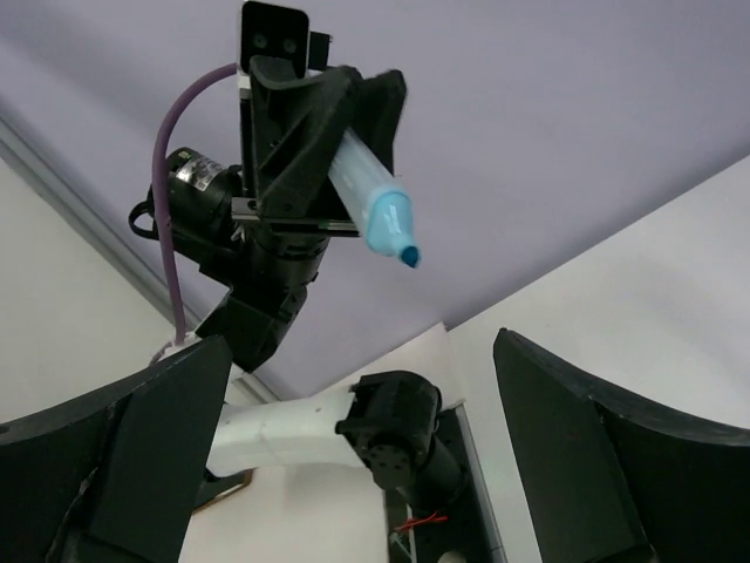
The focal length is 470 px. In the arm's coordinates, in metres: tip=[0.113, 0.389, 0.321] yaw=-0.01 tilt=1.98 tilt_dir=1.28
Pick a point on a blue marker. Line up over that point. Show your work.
Blue marker: pixel (376, 202)
Spot straight below the gripper: below the picture
Gap right in the picture ≈ 0.029 m
Gap up in the picture ≈ 0.014 m
Picture right, in the arm's axes = (cos(yaw), sin(yaw)) = (cos(-0.01), sin(-0.01)) = (1.000, -0.010)
Picture up, in the arm's axes = (-sin(yaw), cos(yaw)) = (0.010, 1.000)
Move = gap right × picture right + gap up × picture up = 0.029 × (1.000, -0.010) + 0.014 × (0.010, 1.000) = (0.029, 0.014) m
Target = tip + move = (0.113, 0.389) + (0.029, 0.014) = (0.142, 0.403) m
Length of the move = √(0.029² + 0.014²) = 0.032 m
Lined up before moving (within 0.02 m)? 0.032 ≥ 0.02, so no
